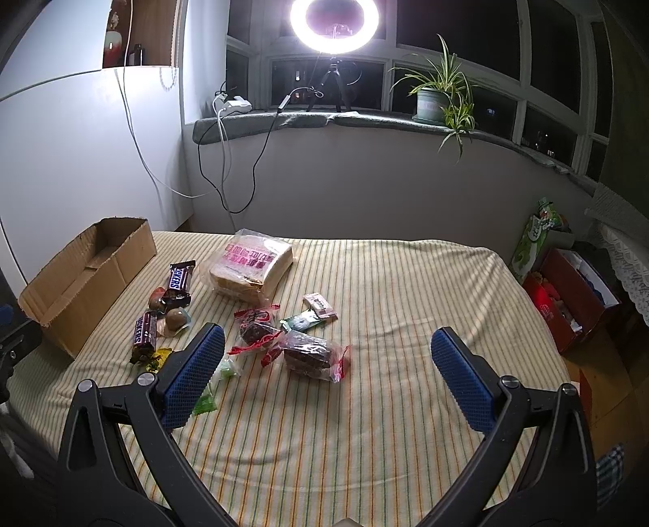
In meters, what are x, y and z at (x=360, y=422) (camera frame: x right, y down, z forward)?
(0.029, 0.138, 0.174)

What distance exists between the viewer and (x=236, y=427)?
0.16m

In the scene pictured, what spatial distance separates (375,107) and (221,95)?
85.7 centimetres

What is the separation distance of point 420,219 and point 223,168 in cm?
61.8

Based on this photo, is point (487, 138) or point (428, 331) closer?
point (428, 331)

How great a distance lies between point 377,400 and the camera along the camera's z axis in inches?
7.55

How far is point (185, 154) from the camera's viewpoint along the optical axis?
0.66 m

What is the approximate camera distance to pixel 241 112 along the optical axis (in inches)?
27.02

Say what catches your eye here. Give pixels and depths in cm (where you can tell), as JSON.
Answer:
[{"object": "empty cardboard box", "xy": [84, 279]}, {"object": "potted plant", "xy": [434, 101], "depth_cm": 55.9}, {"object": "ring light", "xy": [334, 20]}, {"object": "green bag", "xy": [539, 239], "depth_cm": 59.9}]

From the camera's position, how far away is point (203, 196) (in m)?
0.74

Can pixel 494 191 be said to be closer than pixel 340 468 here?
No

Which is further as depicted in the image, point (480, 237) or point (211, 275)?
point (480, 237)

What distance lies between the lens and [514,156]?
56.0cm

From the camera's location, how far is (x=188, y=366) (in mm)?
72

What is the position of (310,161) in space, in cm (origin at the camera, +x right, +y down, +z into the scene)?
(-4.1, -26.2, 65.6)

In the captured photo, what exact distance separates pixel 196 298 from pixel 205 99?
77.0 cm

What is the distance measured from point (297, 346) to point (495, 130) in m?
1.66

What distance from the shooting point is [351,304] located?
0.29 metres
